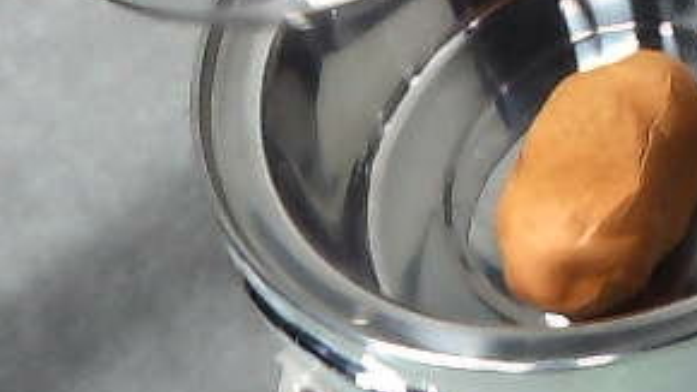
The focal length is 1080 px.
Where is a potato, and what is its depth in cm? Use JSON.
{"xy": [609, 183], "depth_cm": 32.4}
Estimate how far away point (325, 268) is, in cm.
31.5
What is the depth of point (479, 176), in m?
0.424
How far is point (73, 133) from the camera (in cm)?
55.5
